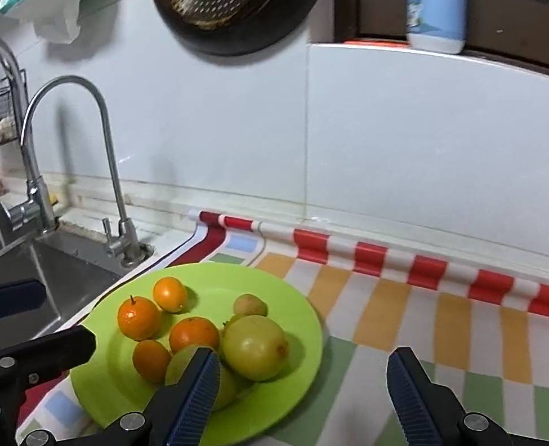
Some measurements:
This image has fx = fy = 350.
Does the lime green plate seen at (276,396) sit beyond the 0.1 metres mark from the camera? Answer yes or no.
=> Yes.
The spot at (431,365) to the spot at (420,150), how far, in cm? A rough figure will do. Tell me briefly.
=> Measured in 3D, the distance from the spot at (431,365) to the spot at (420,150) is 21 centimetres.
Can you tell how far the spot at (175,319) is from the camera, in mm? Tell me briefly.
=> From where the picture was taken, the spot at (175,319) is about 314 millimetres away.
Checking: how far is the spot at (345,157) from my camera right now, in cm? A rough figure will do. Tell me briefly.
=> The camera sees the spot at (345,157) at a depth of 36 centimetres.
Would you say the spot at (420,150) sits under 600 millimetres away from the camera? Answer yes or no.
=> Yes.
